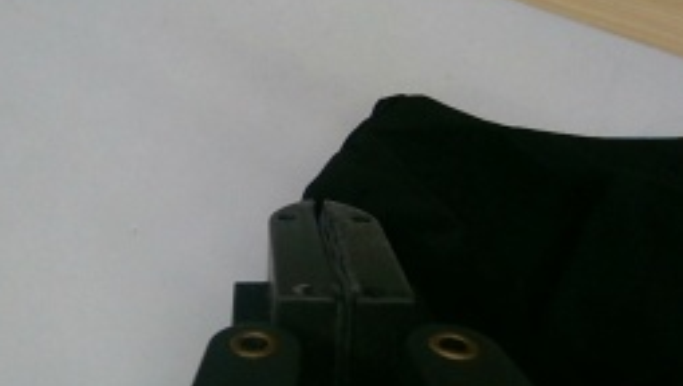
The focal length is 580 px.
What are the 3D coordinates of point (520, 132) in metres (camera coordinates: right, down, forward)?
(0.043, -0.015, 0.151)

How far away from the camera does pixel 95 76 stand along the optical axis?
0.187 m

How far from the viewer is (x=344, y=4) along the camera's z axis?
0.198 metres

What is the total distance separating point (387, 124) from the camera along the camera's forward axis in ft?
0.554

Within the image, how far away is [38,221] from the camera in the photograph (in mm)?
158

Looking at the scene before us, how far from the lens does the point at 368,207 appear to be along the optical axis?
0.479ft

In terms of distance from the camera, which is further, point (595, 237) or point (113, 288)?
point (113, 288)

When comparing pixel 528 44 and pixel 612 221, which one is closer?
pixel 612 221

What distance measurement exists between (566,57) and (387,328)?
0.129 metres

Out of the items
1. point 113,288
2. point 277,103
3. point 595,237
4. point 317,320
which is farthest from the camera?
point 277,103

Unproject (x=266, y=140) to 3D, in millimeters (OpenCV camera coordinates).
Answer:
(-22, -15, 169)

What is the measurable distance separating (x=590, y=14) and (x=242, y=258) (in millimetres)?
153

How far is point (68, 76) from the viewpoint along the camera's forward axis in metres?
0.188

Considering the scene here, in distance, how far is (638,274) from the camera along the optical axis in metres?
0.107

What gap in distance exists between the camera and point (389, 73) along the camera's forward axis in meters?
0.180

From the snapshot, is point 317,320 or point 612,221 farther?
point 612,221

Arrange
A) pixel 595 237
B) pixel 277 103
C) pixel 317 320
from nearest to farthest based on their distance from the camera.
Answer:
pixel 317 320 → pixel 595 237 → pixel 277 103

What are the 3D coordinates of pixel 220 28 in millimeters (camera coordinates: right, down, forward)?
(-41, -56, 196)

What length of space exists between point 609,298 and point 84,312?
0.118 m

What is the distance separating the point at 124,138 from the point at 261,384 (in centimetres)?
13.0

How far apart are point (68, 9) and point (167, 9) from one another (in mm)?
40

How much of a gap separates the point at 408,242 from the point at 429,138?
0.129ft

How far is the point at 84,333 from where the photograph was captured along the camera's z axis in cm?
13.9
